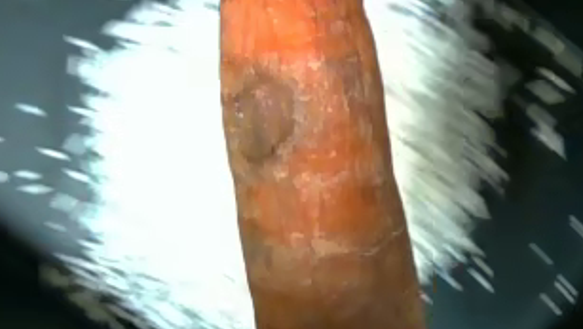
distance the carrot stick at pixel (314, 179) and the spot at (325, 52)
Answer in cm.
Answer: 1.5 centimeters
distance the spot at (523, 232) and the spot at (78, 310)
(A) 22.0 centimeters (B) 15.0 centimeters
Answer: B
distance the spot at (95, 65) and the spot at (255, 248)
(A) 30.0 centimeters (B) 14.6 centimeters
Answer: B
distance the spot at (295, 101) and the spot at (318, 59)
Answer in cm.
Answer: 0.6 centimeters
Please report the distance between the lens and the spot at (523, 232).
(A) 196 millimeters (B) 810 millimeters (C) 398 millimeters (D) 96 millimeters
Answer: A
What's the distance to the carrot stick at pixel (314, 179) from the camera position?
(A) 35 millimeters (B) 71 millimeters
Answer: B
